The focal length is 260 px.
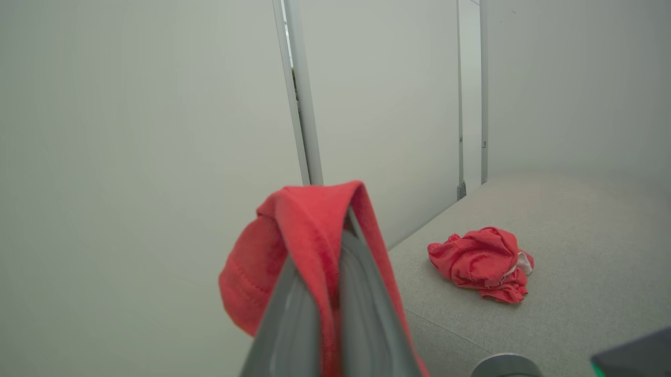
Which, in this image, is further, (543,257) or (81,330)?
(543,257)

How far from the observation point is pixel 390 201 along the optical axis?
1.068m

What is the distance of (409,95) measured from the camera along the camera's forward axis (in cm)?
105.4

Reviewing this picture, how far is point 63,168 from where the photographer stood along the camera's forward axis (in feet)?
1.318

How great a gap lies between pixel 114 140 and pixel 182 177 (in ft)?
0.427

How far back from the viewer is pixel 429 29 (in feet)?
3.601

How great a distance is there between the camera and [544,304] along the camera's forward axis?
1.360 ft

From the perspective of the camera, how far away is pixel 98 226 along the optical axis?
44.2cm

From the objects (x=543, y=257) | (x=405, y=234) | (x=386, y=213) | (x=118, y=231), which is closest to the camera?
(x=118, y=231)

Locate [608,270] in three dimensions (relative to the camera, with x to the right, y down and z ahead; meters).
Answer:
(0.514, 0.170, 0.457)

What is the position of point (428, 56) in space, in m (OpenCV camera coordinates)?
(0.405, -0.543, 1.115)

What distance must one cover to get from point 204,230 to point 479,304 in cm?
57.0

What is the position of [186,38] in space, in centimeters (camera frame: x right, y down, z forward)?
(-29.6, -28.2, 50.0)

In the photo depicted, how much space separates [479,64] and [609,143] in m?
0.629

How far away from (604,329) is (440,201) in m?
1.069

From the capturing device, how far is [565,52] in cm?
98.2

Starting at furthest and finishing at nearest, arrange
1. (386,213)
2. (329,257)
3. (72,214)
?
(386,213), (72,214), (329,257)

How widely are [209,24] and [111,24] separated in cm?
17.2

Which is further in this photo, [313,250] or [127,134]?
[127,134]

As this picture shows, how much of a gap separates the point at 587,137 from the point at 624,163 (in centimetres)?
15.7

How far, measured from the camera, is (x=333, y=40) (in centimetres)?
74.5

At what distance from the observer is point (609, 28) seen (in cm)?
86.7

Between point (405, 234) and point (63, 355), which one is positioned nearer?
point (63, 355)
